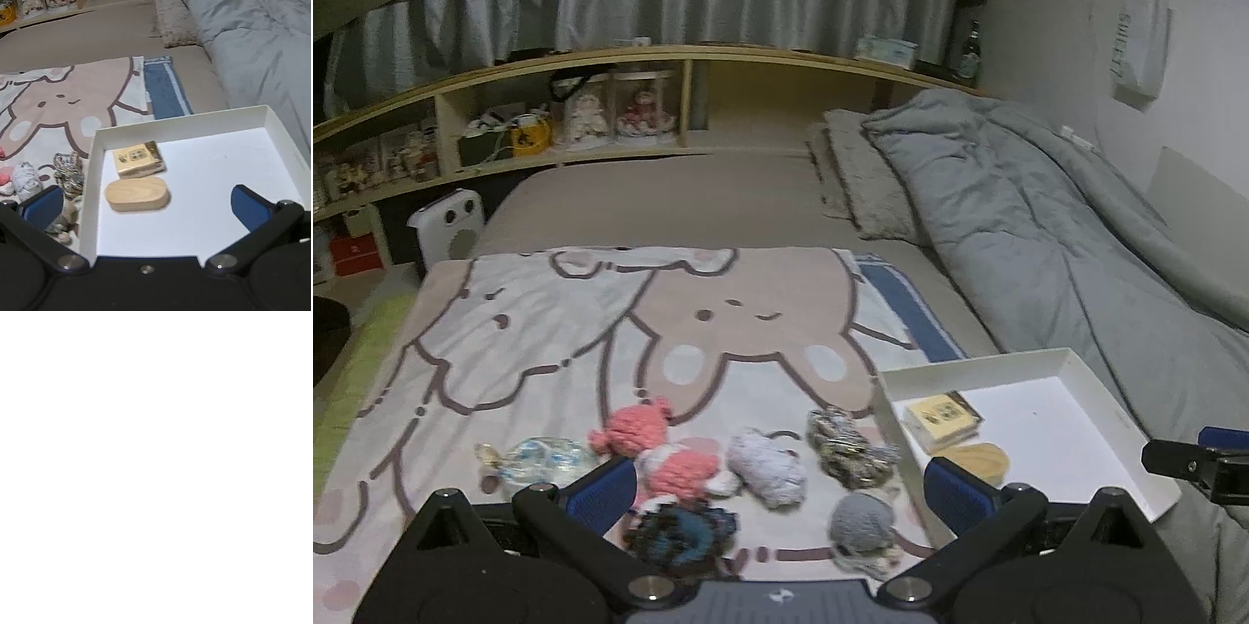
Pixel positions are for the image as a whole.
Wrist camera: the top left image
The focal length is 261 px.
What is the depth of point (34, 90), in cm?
65.1
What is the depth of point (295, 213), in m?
0.075
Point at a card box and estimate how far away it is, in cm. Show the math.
Position in the image: (139, 160)
Endpoints: (115, 166), (161, 156)
Apparent size = sqrt((161 - 115)^2 + (166 - 156)^2) = 47 px
Actual size ≈ 7.4 cm
Depth = focal length * actual size / apparent size = 261 * 7.4 / 47 = 41.1 cm
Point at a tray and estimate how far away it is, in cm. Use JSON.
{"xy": [276, 121], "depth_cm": 40.6}
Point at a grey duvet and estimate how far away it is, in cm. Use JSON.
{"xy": [301, 20], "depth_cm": 50.8}
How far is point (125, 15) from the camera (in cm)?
103.3
